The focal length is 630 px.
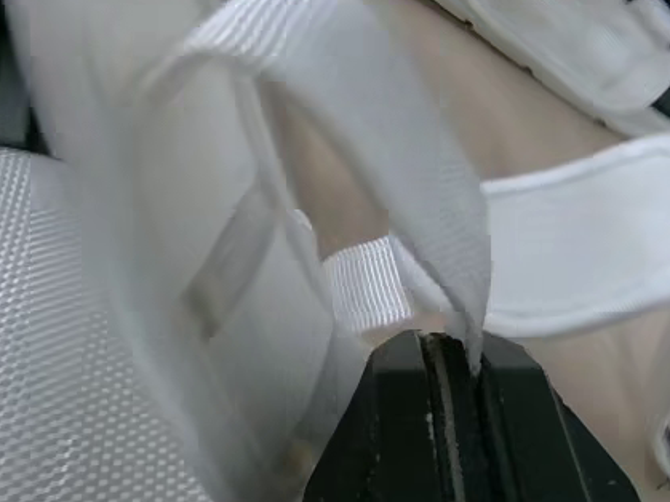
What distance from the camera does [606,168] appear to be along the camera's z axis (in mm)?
139

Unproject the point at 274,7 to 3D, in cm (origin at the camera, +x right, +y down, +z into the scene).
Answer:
(-0.6, -2.4, 6.3)

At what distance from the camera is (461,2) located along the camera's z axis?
242 millimetres

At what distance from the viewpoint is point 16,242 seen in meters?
0.103

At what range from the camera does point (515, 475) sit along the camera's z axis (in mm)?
59

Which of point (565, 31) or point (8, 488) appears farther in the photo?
point (565, 31)

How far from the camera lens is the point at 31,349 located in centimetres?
9.2

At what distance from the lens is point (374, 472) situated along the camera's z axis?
6.0 cm

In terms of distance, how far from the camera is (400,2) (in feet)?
0.820

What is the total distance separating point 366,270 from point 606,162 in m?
0.061

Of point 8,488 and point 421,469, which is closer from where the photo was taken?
point 421,469

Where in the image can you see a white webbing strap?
(357, 111)

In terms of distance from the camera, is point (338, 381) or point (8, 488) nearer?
point (8, 488)

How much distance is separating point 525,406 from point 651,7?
218 millimetres

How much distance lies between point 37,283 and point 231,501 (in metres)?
0.046

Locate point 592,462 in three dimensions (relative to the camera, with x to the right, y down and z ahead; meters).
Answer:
(0.027, 0.022, 0.062)

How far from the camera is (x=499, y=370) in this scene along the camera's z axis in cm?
7.1
